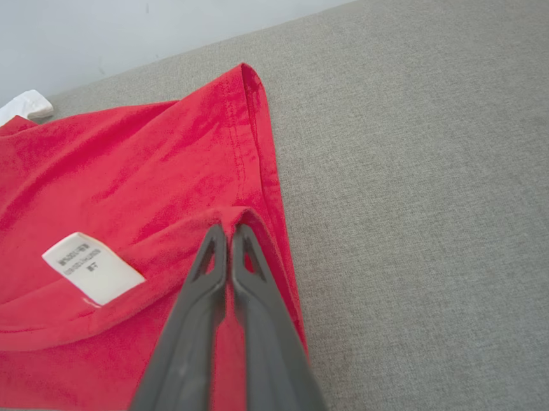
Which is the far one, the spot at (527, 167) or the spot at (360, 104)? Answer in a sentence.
Given the spot at (527, 167) and the spot at (360, 104), the farther one from the lens is the spot at (360, 104).

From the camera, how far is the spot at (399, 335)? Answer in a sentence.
The distance between the lens and the spot at (399, 335) is 16.4 centimetres.

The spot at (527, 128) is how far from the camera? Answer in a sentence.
The spot at (527, 128) lies at roughly 21.8 centimetres from the camera.

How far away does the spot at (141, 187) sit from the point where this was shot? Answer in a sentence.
Along the camera's viewing axis, the spot at (141, 187) is 22.4 centimetres out.

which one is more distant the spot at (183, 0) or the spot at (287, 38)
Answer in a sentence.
Checking the spot at (183, 0) against the spot at (287, 38), the farther from the camera turns out to be the spot at (183, 0).

